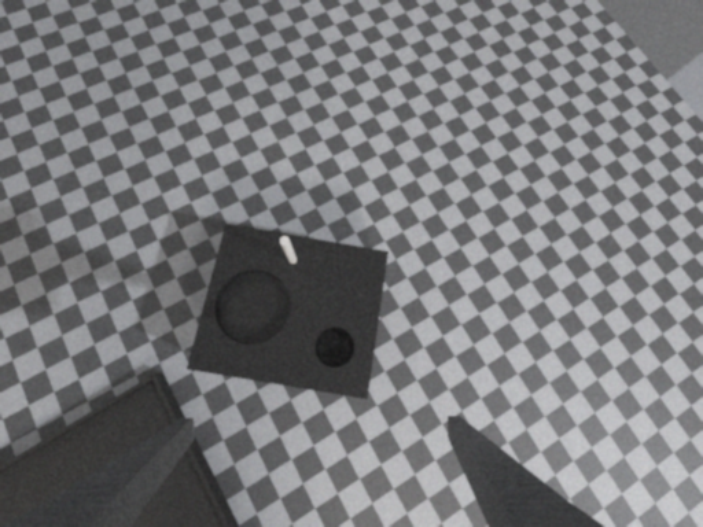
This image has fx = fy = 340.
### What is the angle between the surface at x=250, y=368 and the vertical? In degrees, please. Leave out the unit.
90

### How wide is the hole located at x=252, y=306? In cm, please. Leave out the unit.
4

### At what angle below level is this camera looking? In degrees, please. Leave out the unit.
76

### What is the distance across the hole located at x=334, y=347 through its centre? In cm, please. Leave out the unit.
2

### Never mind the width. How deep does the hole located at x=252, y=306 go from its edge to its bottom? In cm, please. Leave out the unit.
1

